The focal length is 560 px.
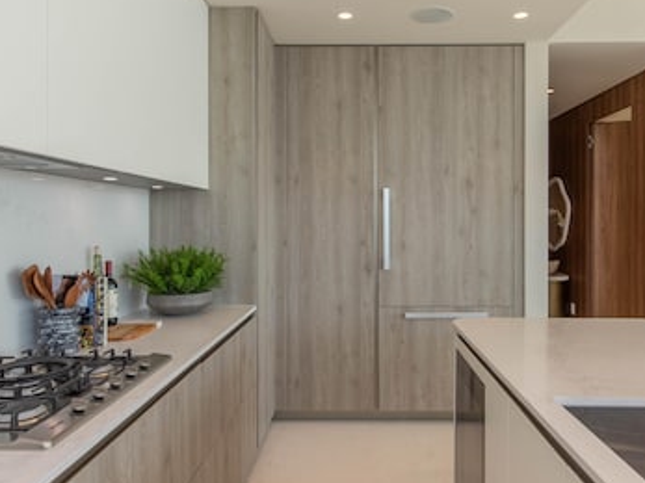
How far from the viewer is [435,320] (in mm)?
3770

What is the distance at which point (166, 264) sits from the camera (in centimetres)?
266

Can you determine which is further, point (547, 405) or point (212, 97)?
point (212, 97)

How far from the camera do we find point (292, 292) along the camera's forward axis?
12.5ft

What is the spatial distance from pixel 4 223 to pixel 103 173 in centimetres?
37

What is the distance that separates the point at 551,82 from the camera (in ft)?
16.5

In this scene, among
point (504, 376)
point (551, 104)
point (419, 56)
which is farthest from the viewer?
point (551, 104)

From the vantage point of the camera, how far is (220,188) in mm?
3104

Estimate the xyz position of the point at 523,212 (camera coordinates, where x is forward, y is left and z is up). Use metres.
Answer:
(3.72, -1.36, 0.20)

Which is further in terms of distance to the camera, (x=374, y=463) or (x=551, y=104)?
(x=551, y=104)

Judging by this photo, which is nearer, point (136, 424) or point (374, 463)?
point (136, 424)

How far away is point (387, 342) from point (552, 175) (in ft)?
13.4

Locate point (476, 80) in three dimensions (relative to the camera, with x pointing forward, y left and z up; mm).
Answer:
(3722, -1046, 1087)

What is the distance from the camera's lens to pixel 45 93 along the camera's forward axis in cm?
143

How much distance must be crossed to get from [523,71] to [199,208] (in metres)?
2.32

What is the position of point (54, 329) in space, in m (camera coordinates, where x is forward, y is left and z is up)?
(1.86, 0.86, -0.28)

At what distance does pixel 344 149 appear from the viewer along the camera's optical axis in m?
3.78

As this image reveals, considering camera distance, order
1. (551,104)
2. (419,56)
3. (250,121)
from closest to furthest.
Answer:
(250,121), (419,56), (551,104)

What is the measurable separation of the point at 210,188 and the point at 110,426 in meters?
1.98

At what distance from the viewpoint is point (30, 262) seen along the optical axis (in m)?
1.95

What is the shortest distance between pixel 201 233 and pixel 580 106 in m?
4.57

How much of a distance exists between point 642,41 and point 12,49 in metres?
3.92

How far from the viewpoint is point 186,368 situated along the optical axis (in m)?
1.82
